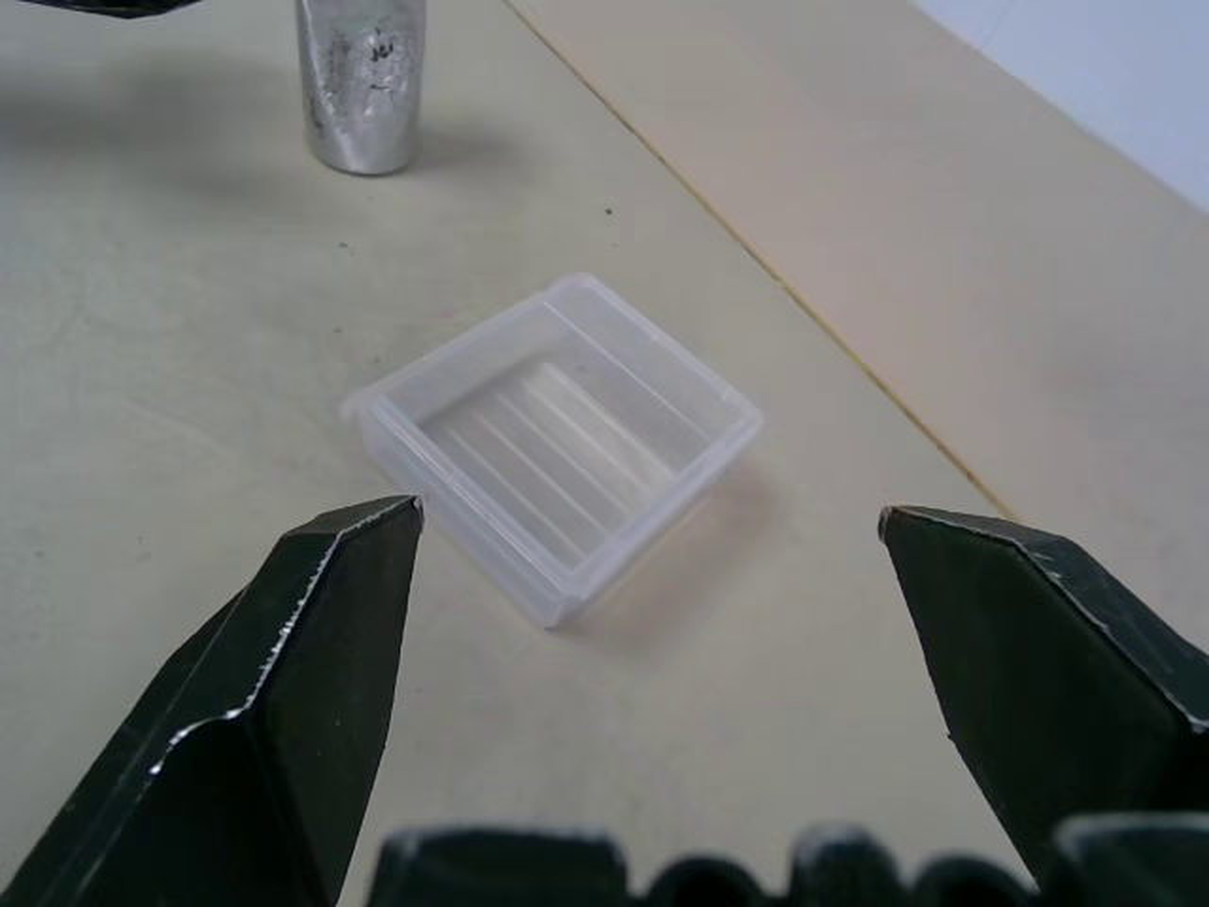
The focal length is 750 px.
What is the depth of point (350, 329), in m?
0.278
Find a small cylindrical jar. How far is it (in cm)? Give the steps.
Location: (359, 46)
Opposite edges: (303, 87), (420, 87)
Apparent size = 420 - 303 = 117 px
Actual size ~ 4.8 cm
Depth = focal length * actual size / apparent size = 750 * 4.8 / 117 = 30.8 cm
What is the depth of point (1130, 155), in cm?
55.8
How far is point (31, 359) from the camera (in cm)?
23.8
